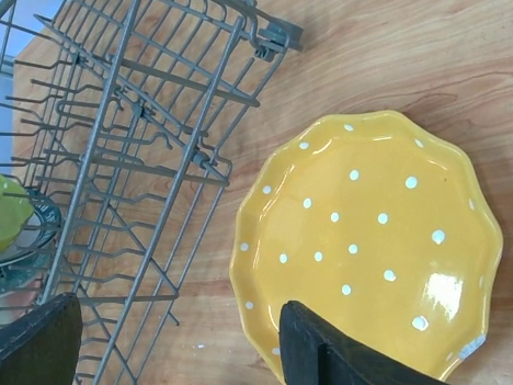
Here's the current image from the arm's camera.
What's the distance between the gripper's fingertips and the yellow scalloped plate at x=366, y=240? A rough figure will do.
around 201 mm

